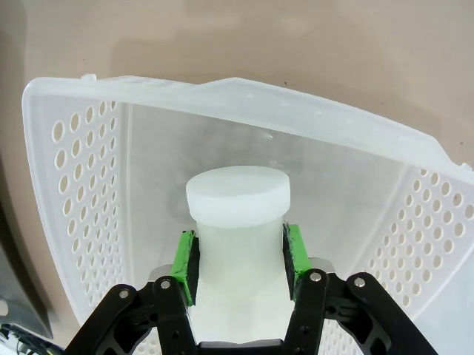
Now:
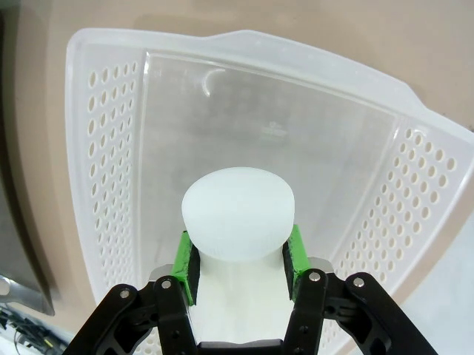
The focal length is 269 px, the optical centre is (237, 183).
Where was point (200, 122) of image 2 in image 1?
[191, 161]
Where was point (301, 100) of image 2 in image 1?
[305, 136]
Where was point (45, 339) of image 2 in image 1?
[47, 350]
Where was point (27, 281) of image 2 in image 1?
[26, 304]
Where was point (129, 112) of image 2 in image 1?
[112, 152]
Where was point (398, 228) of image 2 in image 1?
[407, 273]
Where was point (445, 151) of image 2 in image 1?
[464, 196]
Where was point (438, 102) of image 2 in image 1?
[456, 131]
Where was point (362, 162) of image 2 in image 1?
[371, 199]
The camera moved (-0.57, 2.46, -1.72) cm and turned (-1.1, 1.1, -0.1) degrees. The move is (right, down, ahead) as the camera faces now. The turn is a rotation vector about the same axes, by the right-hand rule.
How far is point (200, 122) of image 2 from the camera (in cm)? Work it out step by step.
In image 1: (191, 161)
Lens distortion: small
Without the rotation = (191, 161) rotated by (1.1, -1.1, 0.1) degrees = (186, 156)
Disparity in y = 156 - 122 = 34 px
Pixels from centre = 156 - 183 = -27 px
Depth = (focal length × move down - pixels from centre × move ahead) / disparity = (269 × 2.46 - (-27) × (-1.72)) / 34 = (661.74 - 46.44) / 34 = 615.3 / 34 = 18.1 cm
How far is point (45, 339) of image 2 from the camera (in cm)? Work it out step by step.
In image 1: (47, 350)
Lens distortion: too large to triangulate
Depth by eye ≈ 60.7 cm
